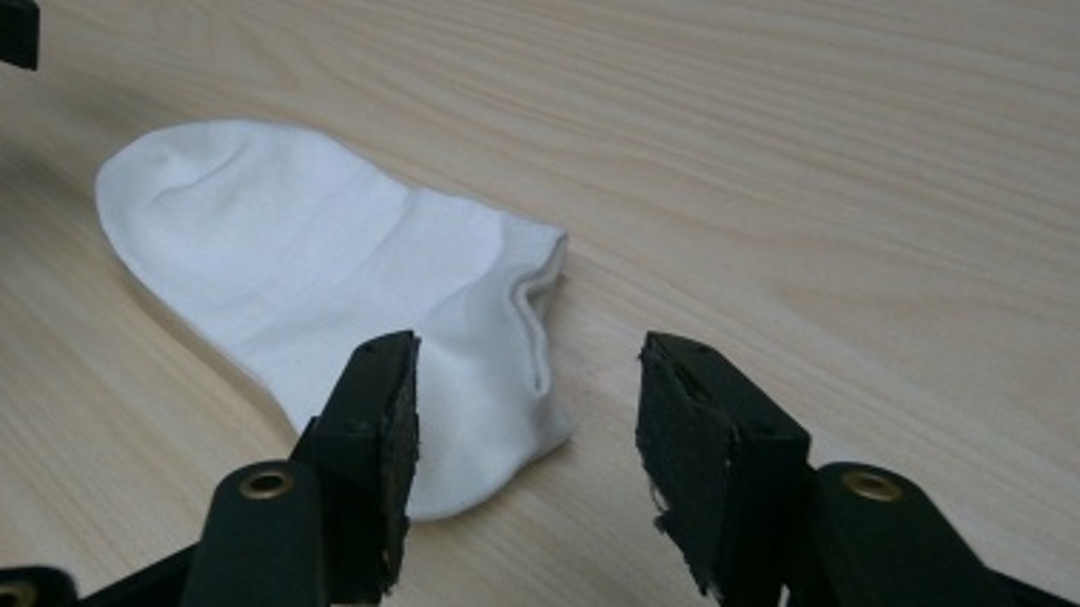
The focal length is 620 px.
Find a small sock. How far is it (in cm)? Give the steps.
Position in the image: (306, 257)
Edges: (269, 389), (420, 189)
Size in the image = √((420 - 269)² + (389 - 189)²) = 251 px
Real size ≈ 7.9 cm
Depth = focal length · real size / size in the image = 620 · 7.9 / 251 = 19.5 cm
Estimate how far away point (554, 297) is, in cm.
18.2
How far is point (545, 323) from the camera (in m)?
0.179
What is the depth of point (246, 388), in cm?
18.2
